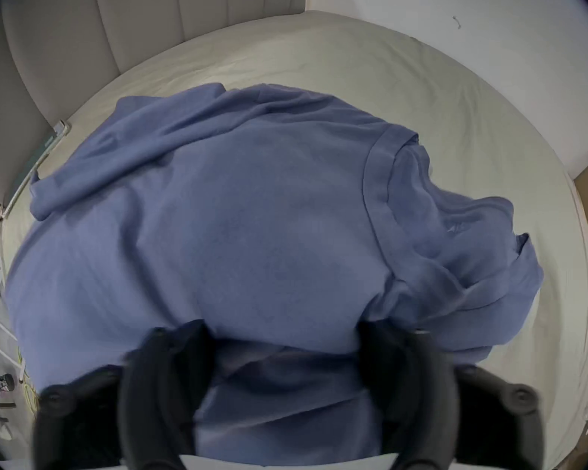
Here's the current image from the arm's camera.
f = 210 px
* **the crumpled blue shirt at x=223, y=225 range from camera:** 131 mm.
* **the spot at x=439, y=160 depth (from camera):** 155 mm.
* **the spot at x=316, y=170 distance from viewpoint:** 156 mm.
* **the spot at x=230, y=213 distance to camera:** 133 mm.
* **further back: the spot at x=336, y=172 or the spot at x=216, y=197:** The spot at x=336, y=172.
